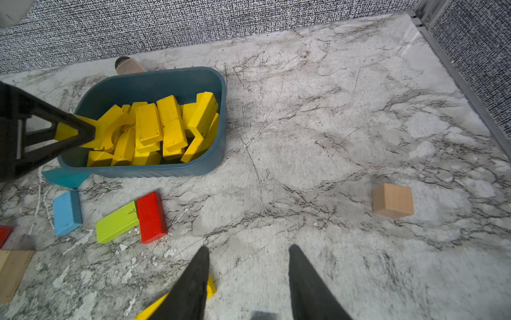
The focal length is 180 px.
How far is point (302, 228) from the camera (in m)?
0.236
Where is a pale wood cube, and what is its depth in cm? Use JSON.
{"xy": [392, 200], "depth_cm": 20.9}
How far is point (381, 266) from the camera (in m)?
0.209
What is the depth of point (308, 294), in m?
0.071
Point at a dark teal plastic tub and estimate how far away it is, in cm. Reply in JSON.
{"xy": [119, 90], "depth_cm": 31.7}
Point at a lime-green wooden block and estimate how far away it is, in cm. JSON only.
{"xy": [121, 220], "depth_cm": 25.5}
